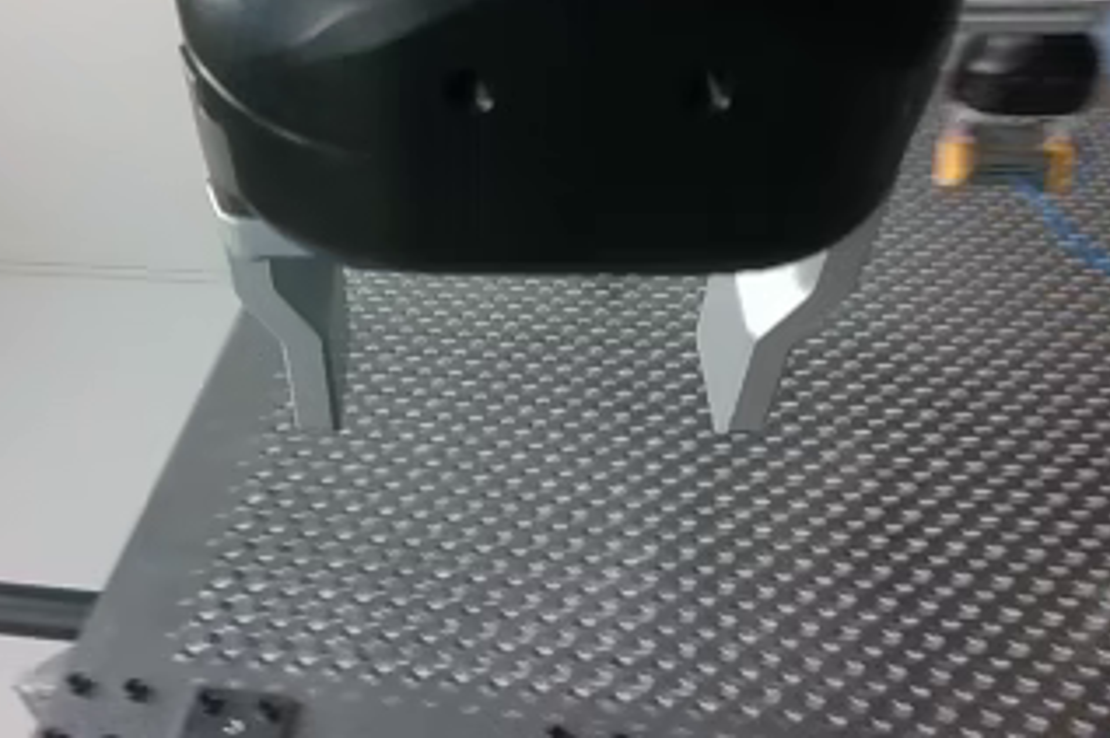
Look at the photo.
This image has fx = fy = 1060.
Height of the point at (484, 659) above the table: 0 cm
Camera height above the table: 48 cm
